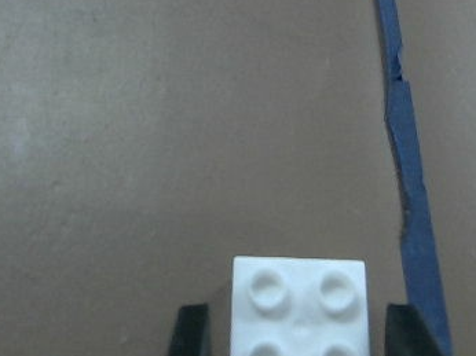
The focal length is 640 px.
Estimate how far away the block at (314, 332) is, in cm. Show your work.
Physical size ≈ 3.1 cm
Opposite edges: (231, 330), (367, 334)
Apparent size = √((367 - 231)² + (334 - 330)²) = 136 px
Distance from the camera = focal length · physical size / apparent size = 640 · 3.1 / 136 = 14.6 cm
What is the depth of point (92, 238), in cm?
17.4
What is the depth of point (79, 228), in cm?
17.5
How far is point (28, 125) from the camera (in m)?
0.188
